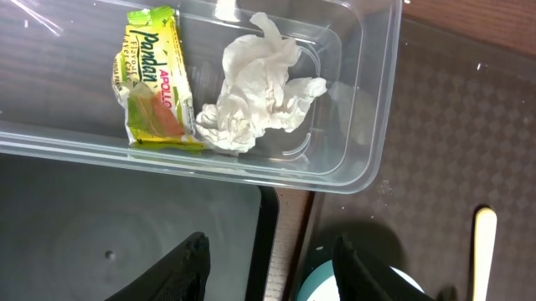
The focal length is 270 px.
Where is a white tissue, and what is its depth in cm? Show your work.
Position in the image: (263, 103)
Edge pixels: (212, 145), (296, 46)
Span in pixels = sqrt((296 - 212)**2 + (145 - 46)**2) = 130 px
Physical span ~ 10.0 cm
Depth = focal length * physical span / span in pixels = 270 * 10.0 / 130 = 20.8 cm
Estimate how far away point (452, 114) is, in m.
0.276
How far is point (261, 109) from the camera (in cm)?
20.6
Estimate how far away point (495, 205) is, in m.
0.283
